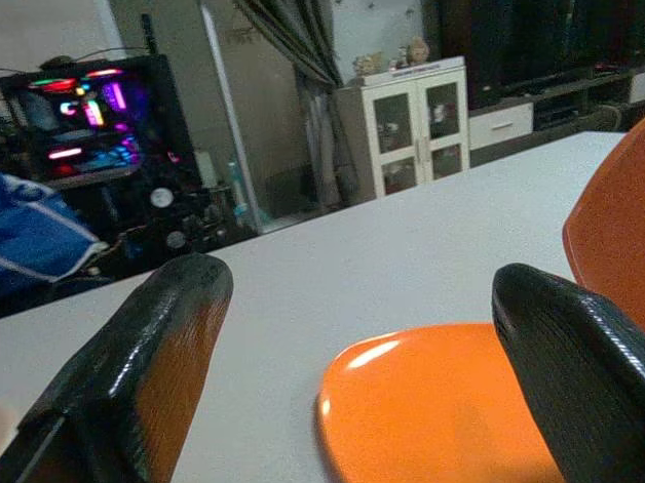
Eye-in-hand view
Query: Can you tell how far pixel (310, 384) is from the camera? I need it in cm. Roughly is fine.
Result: approx. 36 cm
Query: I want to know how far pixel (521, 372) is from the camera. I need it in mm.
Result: approx. 89 mm
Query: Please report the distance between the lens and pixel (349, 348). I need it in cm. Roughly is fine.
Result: approx. 37 cm
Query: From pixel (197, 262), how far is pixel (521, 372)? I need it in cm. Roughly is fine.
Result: approx. 7 cm
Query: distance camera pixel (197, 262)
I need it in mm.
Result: approx. 92 mm
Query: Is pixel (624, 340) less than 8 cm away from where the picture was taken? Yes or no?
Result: yes
